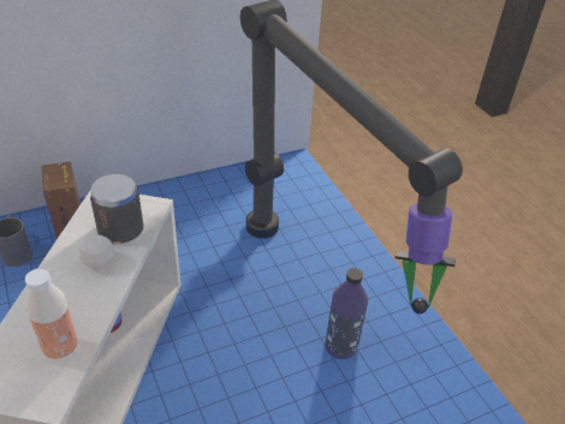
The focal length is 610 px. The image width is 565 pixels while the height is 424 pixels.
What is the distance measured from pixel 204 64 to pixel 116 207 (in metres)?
0.561

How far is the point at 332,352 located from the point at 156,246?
1.379 feet

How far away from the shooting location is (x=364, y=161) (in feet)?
9.130

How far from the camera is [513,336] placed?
205.3cm

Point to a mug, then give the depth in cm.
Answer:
(13,245), 133.3 cm

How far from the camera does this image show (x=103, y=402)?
43.61 inches

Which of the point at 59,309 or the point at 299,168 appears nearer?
the point at 59,309

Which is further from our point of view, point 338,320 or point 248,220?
point 248,220

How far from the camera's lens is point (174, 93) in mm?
1485

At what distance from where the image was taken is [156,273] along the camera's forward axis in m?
1.318

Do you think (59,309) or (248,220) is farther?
(248,220)

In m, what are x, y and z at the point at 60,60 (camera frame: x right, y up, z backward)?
(-0.471, 0.321, -1.323)

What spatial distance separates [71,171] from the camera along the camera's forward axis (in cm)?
136.1

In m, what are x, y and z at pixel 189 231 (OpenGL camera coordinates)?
(-0.226, -0.047, -1.484)

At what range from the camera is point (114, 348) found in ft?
3.931

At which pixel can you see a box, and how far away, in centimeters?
(60, 193), 132.4 centimeters

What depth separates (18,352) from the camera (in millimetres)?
910

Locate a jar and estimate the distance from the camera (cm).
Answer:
[117,208], 103.8 cm

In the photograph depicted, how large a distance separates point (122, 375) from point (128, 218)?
1.038ft

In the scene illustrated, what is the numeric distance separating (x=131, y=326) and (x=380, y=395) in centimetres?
51.8
